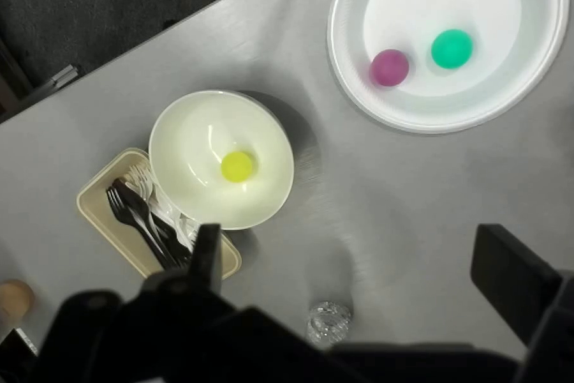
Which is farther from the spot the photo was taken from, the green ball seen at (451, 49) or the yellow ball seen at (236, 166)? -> The yellow ball.
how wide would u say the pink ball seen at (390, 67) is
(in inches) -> Maybe 1.6 inches.
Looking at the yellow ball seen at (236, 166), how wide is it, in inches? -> About 1.7 inches, judging by the image.
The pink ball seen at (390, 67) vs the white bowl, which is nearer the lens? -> The pink ball sits closer.
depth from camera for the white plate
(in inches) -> 20.8 inches from the camera.
